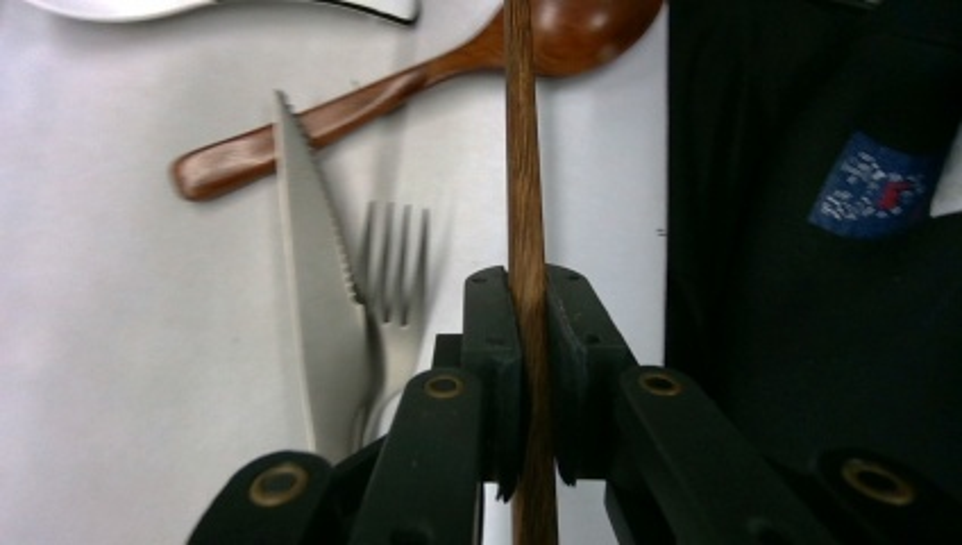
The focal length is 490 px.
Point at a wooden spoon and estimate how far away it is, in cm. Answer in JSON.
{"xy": [586, 30], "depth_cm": 17.1}
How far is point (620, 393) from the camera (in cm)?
6.9
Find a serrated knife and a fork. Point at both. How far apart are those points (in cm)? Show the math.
Serrated knife: at (334, 359), depth ≈ 14.8 cm
Fork: at (391, 266), depth ≈ 16.7 cm
Offset in the image plane ≈ 3.1 cm
Depth offset = 16.7 - 14.8 = 1.9 cm
Total distance = √(offset in the image plane² + depth offset²) = √(3.1² + 1.9²) = 3.6 cm
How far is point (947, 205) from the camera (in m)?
0.191
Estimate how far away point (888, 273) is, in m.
0.188
